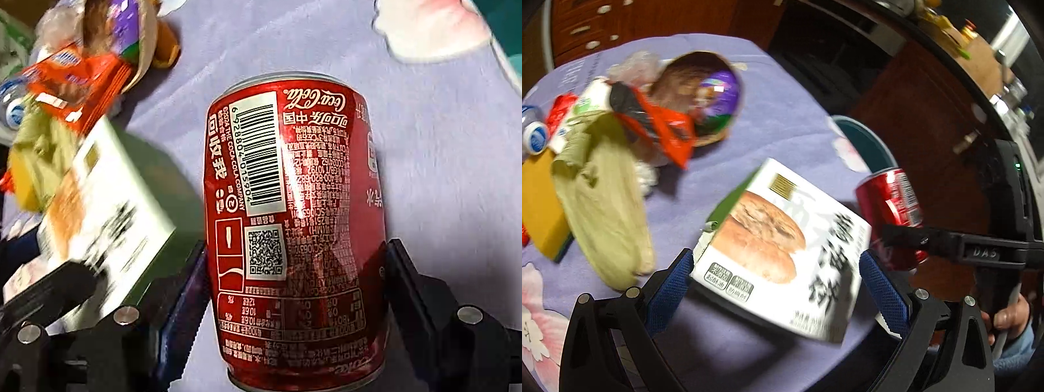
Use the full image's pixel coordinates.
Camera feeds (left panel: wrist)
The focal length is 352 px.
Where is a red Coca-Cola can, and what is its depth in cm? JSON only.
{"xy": [296, 226], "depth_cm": 9.0}
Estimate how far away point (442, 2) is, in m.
0.173
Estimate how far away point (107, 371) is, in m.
0.052
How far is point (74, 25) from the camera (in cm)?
24.2
